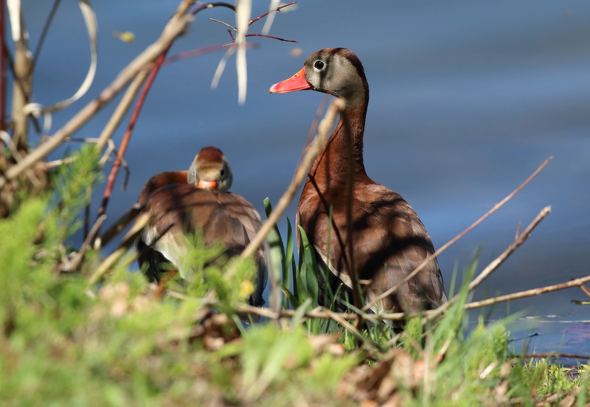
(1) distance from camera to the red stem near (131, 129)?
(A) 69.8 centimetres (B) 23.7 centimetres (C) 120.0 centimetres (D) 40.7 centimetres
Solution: (C)
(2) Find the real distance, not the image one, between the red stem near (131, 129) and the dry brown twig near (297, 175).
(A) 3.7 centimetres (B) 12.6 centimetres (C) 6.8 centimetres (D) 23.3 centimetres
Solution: (D)
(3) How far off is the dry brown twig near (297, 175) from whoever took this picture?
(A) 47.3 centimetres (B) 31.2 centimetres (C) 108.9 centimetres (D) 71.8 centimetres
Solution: (C)
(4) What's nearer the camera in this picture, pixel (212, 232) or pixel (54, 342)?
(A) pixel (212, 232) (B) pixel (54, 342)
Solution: (B)
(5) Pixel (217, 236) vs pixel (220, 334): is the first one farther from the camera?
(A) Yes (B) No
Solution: (A)
